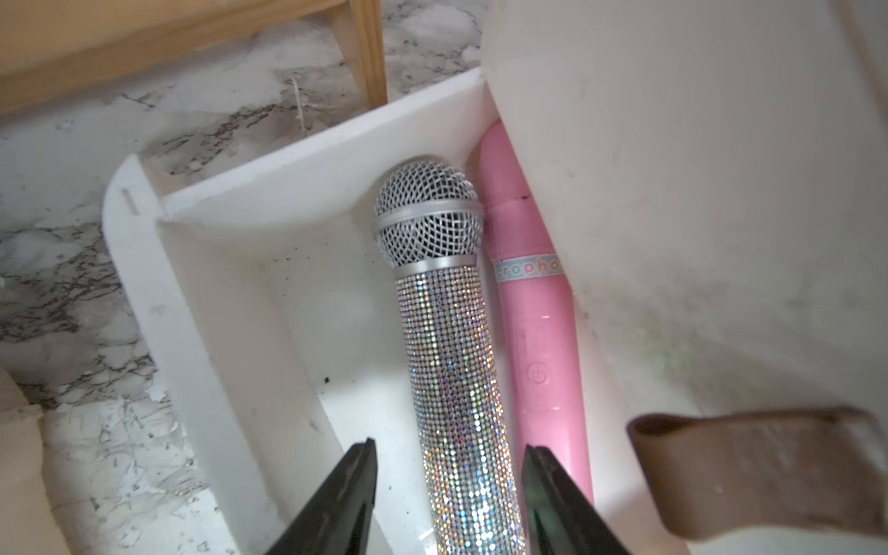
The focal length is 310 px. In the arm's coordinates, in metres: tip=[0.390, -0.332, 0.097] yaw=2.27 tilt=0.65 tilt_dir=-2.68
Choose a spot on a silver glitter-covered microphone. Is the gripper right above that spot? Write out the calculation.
Silver glitter-covered microphone: pixel (430, 211)
Going straight down, the gripper lands at: (435, 429)
Error right in the picture ≈ -0.003 m
Error up in the picture ≈ 0.081 m
Picture right, in the arm's axes = (cos(yaw), sin(yaw)) = (cos(2.27), sin(2.27)) = (-0.644, 0.765)
Picture up, in the arm's axes = (-sin(yaw), cos(yaw)) = (-0.765, -0.644)
Move = error right × picture right + error up × picture up = -0.003 × (-0.644, 0.765) + 0.081 × (-0.765, -0.644) = (-0.060, -0.054) m
New position = tip + move = (0.390, -0.332) + (-0.060, -0.054) = (0.330, -0.386) m
Length of the move = √((-0.060)² + (-0.054)²) = 0.081 m
Lined up (within 0.02 m)? 0.081 ≥ 0.02, so no
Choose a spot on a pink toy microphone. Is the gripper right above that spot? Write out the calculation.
Pink toy microphone: pixel (534, 287)
Going straight down, the gripper lands at: (435, 429)
Error right in the picture ≈ 0.046 m
Error up in the picture ≈ 0.056 m
Picture right, in the arm's axes = (cos(yaw), sin(yaw)) = (cos(2.27), sin(2.27)) = (-0.644, 0.765)
Picture up, in the arm's axes = (-sin(yaw), cos(yaw)) = (-0.765, -0.644)
Move = error right × picture right + error up × picture up = 0.046 × (-0.644, 0.765) + 0.056 × (-0.765, -0.644) = (-0.072, -0.001) m
New position = tip + move = (0.390, -0.332) + (-0.072, -0.001) = (0.318, -0.333) m
Length of the move = √((-0.072)² + (-0.001)²) = 0.072 m
Lined up (within 0.02 m)? 0.072 ≥ 0.02, so no
